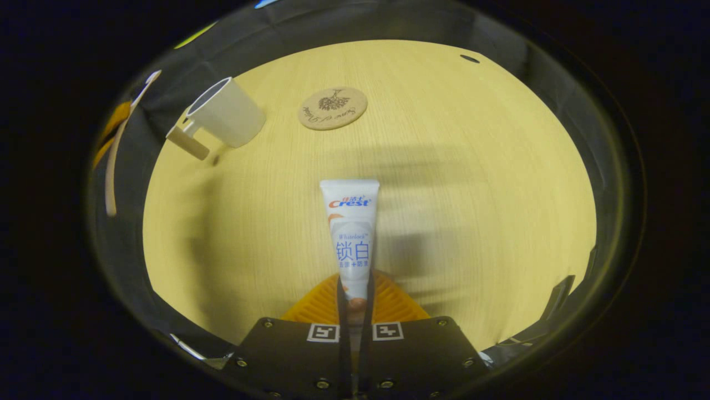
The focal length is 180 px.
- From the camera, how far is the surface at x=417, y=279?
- Depth: 0.141 metres.
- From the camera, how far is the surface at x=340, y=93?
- Depth: 0.203 metres.
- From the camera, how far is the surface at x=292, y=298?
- Depth: 0.151 metres.
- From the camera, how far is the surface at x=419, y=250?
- Depth: 0.147 metres.
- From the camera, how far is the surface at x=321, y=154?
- Depth: 0.186 metres.
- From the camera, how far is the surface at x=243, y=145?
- Depth: 0.212 metres.
